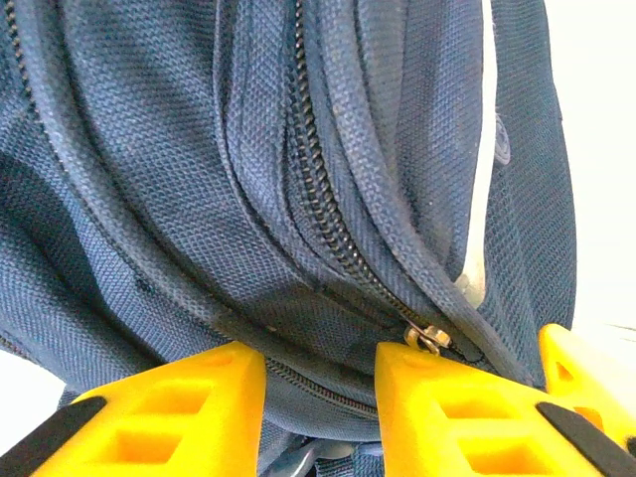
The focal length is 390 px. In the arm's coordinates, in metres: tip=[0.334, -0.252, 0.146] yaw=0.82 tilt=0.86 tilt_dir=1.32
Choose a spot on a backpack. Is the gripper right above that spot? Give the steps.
Backpack: pixel (310, 181)
Going straight down, the gripper lands at: (320, 357)
Offset right in the image ~ -0.013 m
Offset up in the image ~ 0.043 m
Image right, in the arm's axes = (cos(yaw), sin(yaw)) = (cos(0.82), sin(0.82)) = (0.682, 0.731)
Image up, in the arm's axes = (-sin(yaw), cos(yaw)) = (-0.731, 0.682)
Move = offset right * image right + offset up * image up = -0.013 * (0.682, 0.731) + 0.043 * (-0.731, 0.682) = (-0.040, 0.020) m
Target = tip + move = (0.334, -0.252) + (-0.040, 0.020) = (0.294, -0.232) m
Distance to move = sqrt((-0.040)**2 + 0.020**2) = 0.045 m
Lined up (within 0.02 m)? 0.045 >= 0.02, so no
